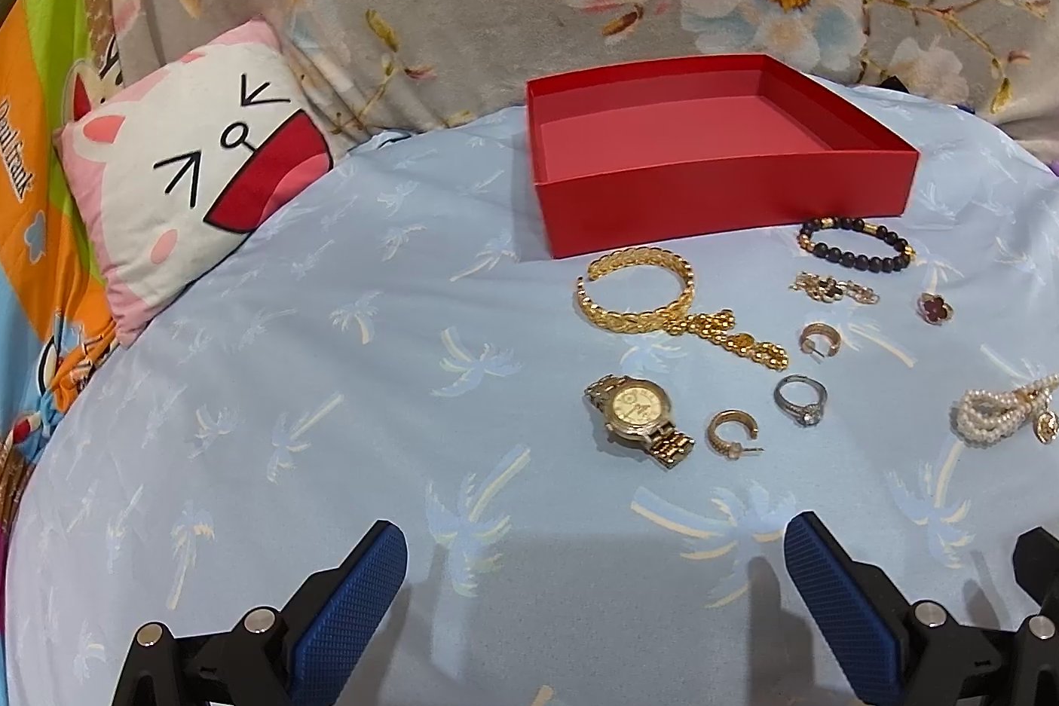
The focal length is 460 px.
> Before the grasp: does the gold watch seen at (635, 406) fit within a 5 cm grip aperture? Return a boolean.
True
> How long is the gold watch seen at (635, 406), measured along its longest visible side? A rough figure will do.
Around 4 cm
> Which is closer to the camera if you compare the pale blue palm-print sheet seen at (597, 678) and the gold watch seen at (635, 406)?
The pale blue palm-print sheet
